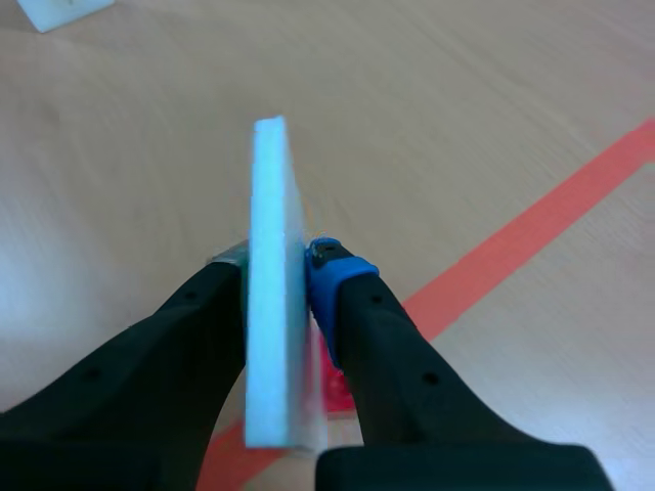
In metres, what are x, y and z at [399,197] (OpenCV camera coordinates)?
(0.037, -0.026, 0.224)

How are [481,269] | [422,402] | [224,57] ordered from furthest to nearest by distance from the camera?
1. [224,57]
2. [481,269]
3. [422,402]

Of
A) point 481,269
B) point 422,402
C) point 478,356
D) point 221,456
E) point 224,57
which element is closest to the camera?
point 422,402

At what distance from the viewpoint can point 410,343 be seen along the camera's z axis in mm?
72

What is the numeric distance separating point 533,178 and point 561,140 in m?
0.042

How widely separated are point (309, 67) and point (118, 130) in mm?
133

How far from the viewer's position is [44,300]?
18.4 cm

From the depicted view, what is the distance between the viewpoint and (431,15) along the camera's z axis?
323mm

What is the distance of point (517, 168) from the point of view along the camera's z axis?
0.785 ft

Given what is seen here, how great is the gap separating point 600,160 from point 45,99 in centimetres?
35.2

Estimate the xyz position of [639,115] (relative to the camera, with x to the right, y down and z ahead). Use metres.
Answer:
(0.208, -0.088, 0.268)

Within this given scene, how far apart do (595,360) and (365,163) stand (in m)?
0.153

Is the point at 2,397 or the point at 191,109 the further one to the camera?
the point at 191,109

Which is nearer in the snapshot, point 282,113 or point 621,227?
point 621,227

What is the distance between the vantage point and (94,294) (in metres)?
0.187

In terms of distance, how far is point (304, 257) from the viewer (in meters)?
0.114

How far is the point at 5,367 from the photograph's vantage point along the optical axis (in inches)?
6.62

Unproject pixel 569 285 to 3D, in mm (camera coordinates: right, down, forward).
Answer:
(118, 21, 199)

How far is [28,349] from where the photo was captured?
17.3 centimetres

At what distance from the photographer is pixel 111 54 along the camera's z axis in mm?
280

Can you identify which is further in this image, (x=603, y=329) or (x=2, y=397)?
(x=603, y=329)

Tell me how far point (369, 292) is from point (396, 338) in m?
0.019

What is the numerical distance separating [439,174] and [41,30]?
30.0cm
